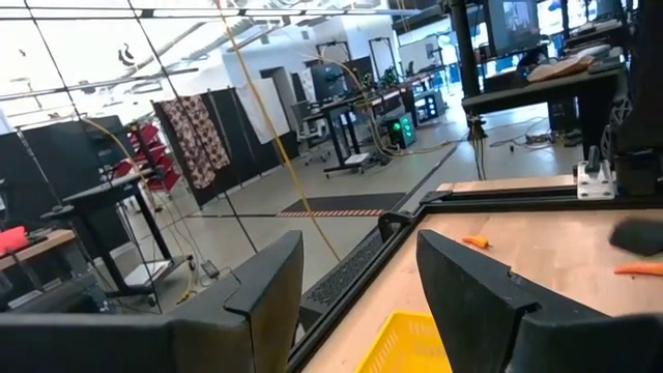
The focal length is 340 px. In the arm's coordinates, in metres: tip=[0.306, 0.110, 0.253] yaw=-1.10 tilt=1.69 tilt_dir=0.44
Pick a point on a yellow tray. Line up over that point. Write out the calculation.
Yellow tray: at (406, 350)
Going straight down, the gripper lands: below the image
Gap right in the image ≈ 0.005 m
Gap up in the image ≈ 0.226 m
Image right, in the arm's axes = (cos(yaw), sin(yaw)) = (cos(-1.10), sin(-1.10)) = (0.454, -0.891)
Image up, in the arm's axes = (-sin(yaw), cos(yaw)) = (0.891, 0.454)
Move = gap right · image right + gap up · image up = 0.005 · (0.454, -0.891) + 0.226 · (0.891, 0.454) = (0.204, 0.098) m
Target = tip + move = (0.306, 0.110) + (0.204, 0.098) = (0.510, 0.208) m
Length of the move = √(0.204² + 0.098²) = 0.226 m
Lined up before the move (within 0.02 m)? 0.226 ≥ 0.02, so no
